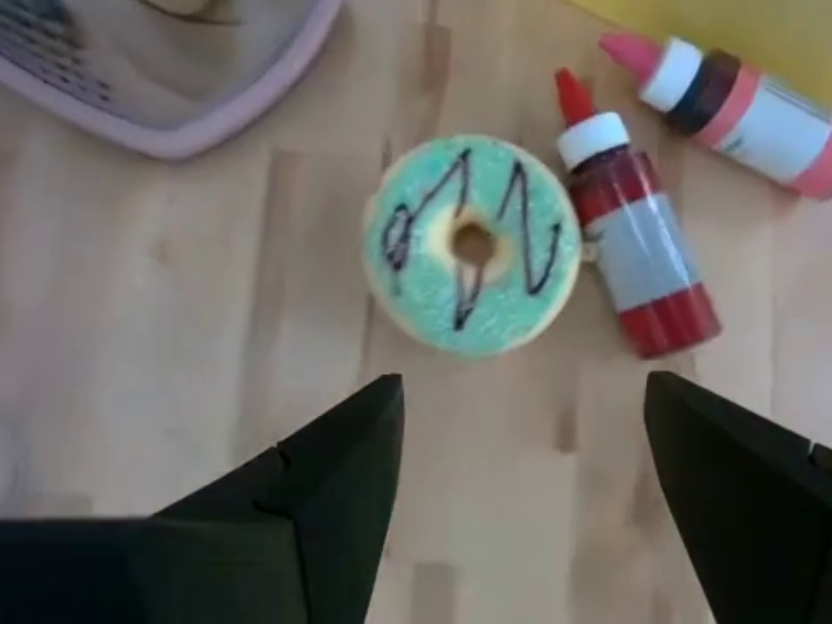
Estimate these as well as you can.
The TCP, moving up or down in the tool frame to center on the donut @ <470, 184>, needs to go 25mm up.
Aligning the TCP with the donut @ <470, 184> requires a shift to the left.
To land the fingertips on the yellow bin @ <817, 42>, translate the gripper 121mm to the right, 76mm up and 148mm forward.
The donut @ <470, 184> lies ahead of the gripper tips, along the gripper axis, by 112mm.
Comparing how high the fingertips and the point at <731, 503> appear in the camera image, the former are higher.
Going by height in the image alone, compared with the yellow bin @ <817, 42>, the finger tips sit lower.
